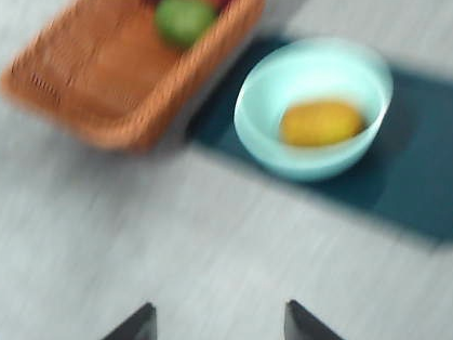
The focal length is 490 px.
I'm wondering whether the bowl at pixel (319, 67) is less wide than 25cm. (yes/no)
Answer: yes
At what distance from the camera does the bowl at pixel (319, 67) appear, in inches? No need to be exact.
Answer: Roughly 17in from the viewpoint.
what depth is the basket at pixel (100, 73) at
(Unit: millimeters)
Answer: It's roughly 547mm from the lens.
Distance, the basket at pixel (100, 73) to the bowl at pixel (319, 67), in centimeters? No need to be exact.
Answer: About 25cm, straight-line.
